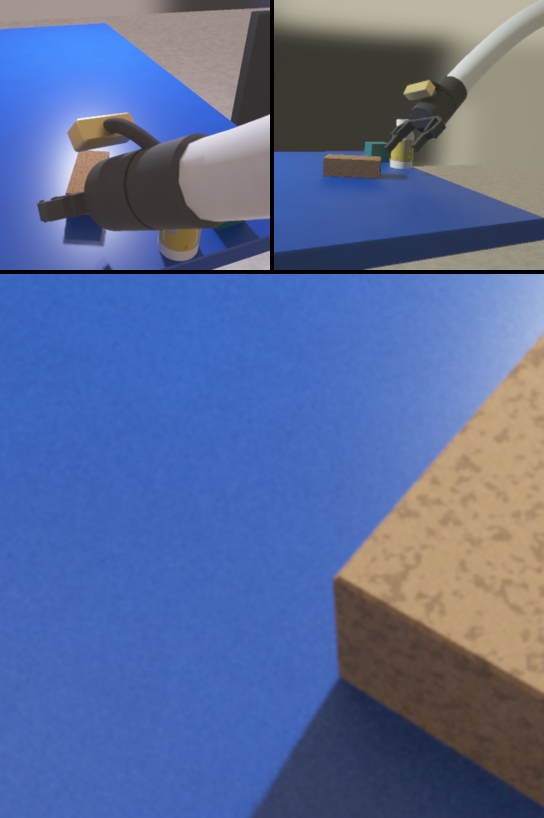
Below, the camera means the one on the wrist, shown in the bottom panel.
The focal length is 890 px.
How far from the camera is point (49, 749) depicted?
0.167 m

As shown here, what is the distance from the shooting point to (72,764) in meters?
0.165

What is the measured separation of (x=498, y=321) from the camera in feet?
0.733

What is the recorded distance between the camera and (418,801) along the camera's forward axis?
6.16 inches

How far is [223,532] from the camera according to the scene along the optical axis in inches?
7.62

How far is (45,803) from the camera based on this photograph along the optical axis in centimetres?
16.1

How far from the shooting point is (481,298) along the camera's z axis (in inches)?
9.01
